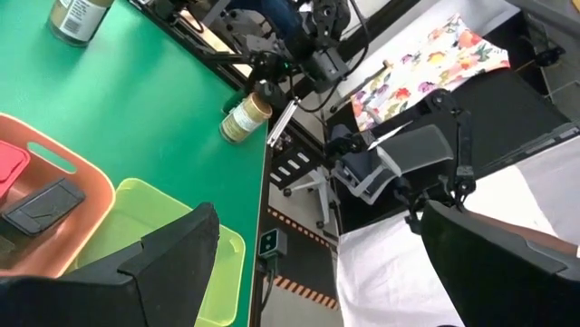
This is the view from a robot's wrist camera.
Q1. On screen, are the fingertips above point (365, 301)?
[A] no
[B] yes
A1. [B]

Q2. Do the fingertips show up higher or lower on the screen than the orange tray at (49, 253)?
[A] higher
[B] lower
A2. [A]

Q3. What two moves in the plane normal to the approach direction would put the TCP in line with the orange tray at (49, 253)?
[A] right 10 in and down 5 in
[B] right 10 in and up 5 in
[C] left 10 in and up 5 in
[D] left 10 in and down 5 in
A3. [D]

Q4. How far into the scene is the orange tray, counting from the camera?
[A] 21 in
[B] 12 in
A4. [B]

